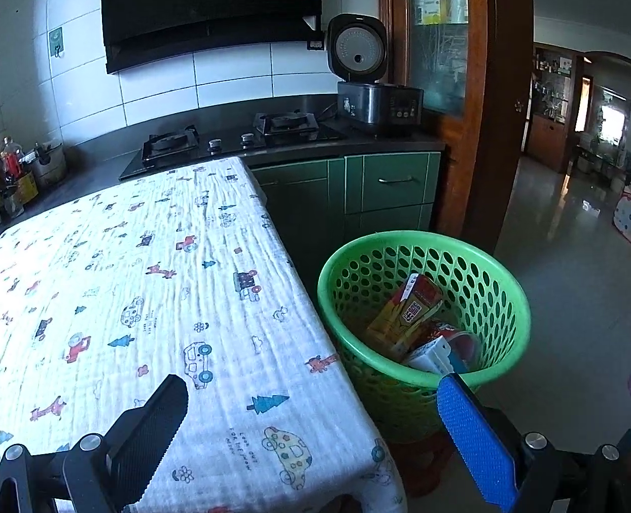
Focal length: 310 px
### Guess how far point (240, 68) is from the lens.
It's about 113.3 centimeters away.

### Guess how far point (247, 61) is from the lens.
It's about 112.7 centimeters away.

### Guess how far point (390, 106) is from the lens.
It's about 94.7 centimeters away.

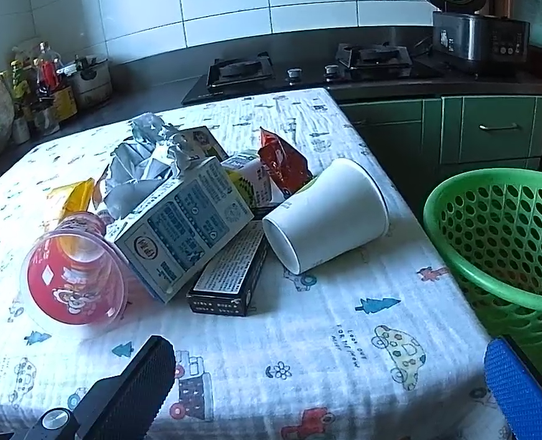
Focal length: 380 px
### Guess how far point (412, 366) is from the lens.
It's about 21.0 centimeters away.

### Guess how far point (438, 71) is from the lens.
It's about 102.9 centimeters away.

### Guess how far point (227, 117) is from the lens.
It's about 73.3 centimeters away.

